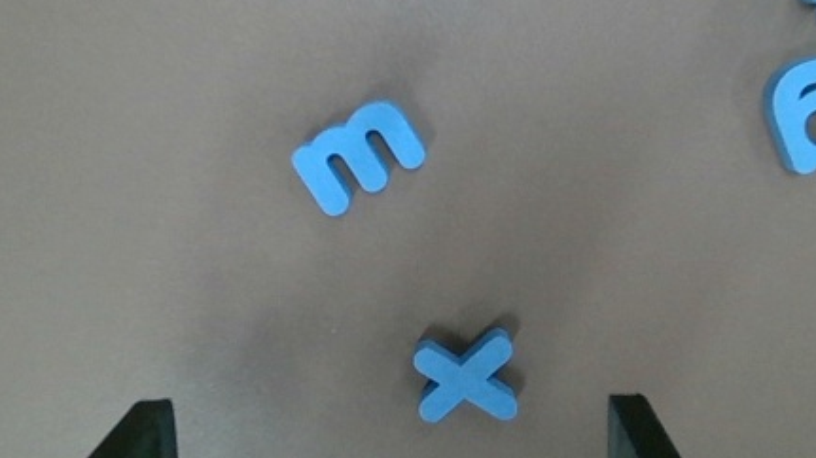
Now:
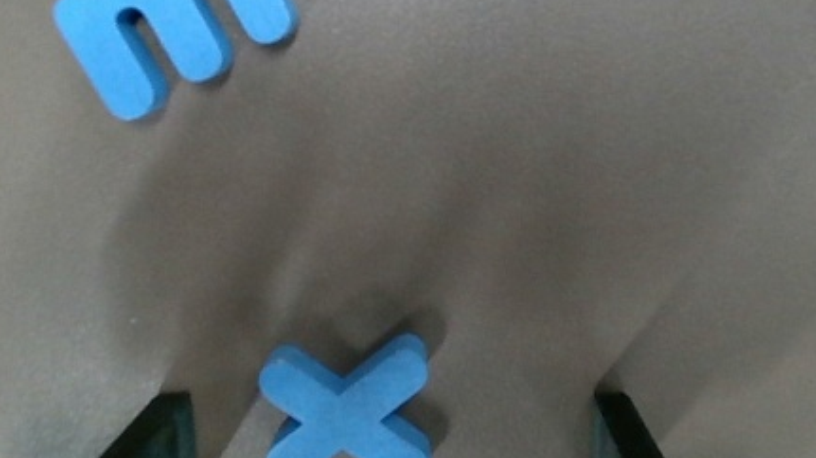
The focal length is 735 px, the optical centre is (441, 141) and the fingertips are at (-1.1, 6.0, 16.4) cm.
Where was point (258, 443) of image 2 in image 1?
[414, 399]
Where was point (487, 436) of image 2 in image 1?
[549, 385]
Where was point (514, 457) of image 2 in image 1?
[565, 397]
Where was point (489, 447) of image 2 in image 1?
[550, 392]
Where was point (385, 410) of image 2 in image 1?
[488, 373]
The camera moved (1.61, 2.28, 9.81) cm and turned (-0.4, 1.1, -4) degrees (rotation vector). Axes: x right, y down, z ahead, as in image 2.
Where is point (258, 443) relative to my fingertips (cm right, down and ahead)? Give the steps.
In image 1: (414, 399)
Lens distortion: small
Corrected for the turn = (414, 399) rotated by (0.4, -1.1, 4) degrees = (382, 391)
Shift in x = 382 - 258 = 124 px
Pixels from centre = 382 - 441 = -59 px
Depth = (focal length * move right - pixels from centre * move ahead) / shift = (735 * 1.61 - (-59) * 9.81) / 124 = (1183.35 - (-578.79)) / 124 = 1762.14 / 124 = 14.2 cm
Right of the camera = (x - centre x) * depth / focal length = (258 - 441) * 14.2 / 735 = -3.5 cm
Down from the camera = (y - centre y) * depth / focal length = (443 - 141) * 14.2 / 735 = 5.8 cm
From the fingertips = (right, down, depth) - fingertips = (-3.5, 5.8, 14.2) - (-1.1, 6.0, 16.4) = (-2.4, -0.2, -2.2) cm
If I closed now, would that point be between the fingertips? maybe
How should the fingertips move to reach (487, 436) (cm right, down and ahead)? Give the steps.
In image 1: (549, 385)
Lens distortion: small
Corrected for the turn = (549, 385) rotated by (0.4, -1.1, 4) degrees = (517, 385)
Shift in y = 385 - 436 = -51 px
Pixels from centre = 385 - 141 = 244 px
Depth = (focal length * move down - pixels from centre * move ahead) / shift = (735 * 2.28 - 244 * 9.81) / (-51) = (1675.8 - 2393.64) / (-51) = -717.84 / (-51) = 14.1 cm
Right of the camera = (x - centre x) * depth / focal length = (487 - 441) * 14.1 / 735 = 0.9 cm
Down from the camera = (y - centre y) * depth / focal length = (436 - 141) * 14.1 / 735 = 5.7 cm
From the fingertips = (right, down, depth) - fingertips = (0.9, 5.7, 14.1) - (-1.1, 6.0, 16.4) = (2.0, -0.3, -2.3) cm
If I closed now, would that point be between the fingertips? yes
